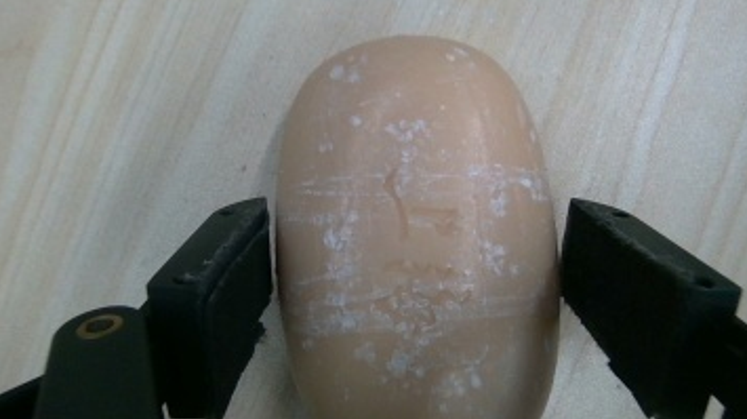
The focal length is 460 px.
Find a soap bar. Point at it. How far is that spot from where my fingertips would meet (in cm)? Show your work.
Where the fingertips would meet: pixel (415, 230), depth ≈ 11.4 cm
Soap bar: pixel (415, 241), depth ≈ 7.4 cm
Forward = object depth − fingertip depth = 7.4 − 11.4 = -4.0 cm
Right of the fingertips ≈ -0.3 cm
Down from the fingertips ≈ -0.1 cm
Distance = √(forward² + right² + down²) = √((-4.0)² + (-0.3)² + (-0.1)²) = 4.0 cm
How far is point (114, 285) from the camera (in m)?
0.114
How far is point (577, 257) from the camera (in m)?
0.088
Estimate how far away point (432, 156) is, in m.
0.077
